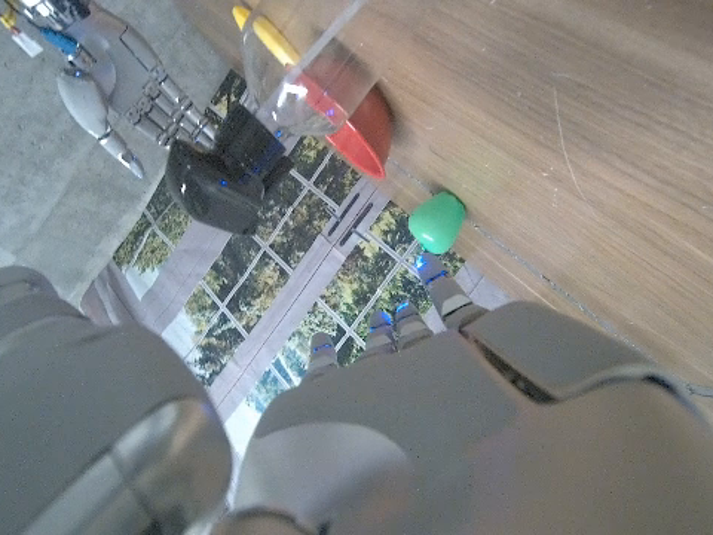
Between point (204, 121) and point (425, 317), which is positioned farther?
point (425, 317)

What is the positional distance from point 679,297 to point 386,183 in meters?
0.514

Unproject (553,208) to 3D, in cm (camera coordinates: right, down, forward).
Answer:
(16.9, -4.6, 28.9)

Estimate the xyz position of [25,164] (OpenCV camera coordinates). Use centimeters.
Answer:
(-84.6, -24.2, 84.9)

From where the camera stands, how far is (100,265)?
3.732ft

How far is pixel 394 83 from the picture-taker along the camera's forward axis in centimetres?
32.5

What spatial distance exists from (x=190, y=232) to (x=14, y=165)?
16.57 inches

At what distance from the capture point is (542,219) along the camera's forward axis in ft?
1.051

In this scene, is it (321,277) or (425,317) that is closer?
(425,317)

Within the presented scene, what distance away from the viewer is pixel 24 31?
0.327m

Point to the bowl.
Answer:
[349, 131]

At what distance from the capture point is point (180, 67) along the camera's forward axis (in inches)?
38.44

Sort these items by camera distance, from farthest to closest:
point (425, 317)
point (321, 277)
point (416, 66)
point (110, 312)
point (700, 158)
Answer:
point (110, 312)
point (321, 277)
point (425, 317)
point (416, 66)
point (700, 158)

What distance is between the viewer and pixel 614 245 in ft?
0.872

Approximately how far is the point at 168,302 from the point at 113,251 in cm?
33.3

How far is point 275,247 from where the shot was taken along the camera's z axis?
0.903 m

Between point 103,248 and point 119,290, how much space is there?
0.529ft

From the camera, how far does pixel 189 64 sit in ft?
3.241
